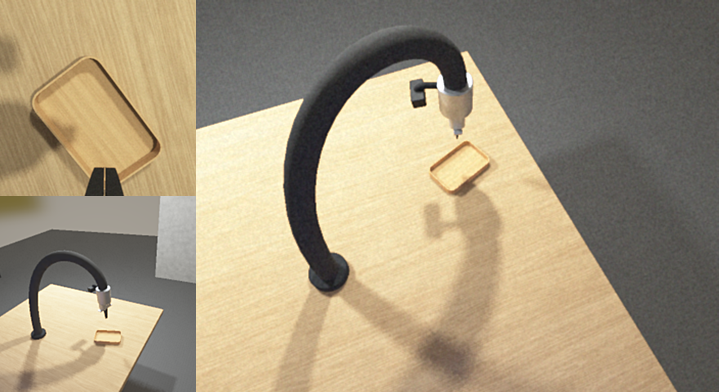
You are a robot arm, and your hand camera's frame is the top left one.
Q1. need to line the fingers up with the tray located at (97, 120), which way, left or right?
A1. I'd say left.

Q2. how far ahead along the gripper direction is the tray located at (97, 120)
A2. Roughly 12.9 cm ahead of the tips.

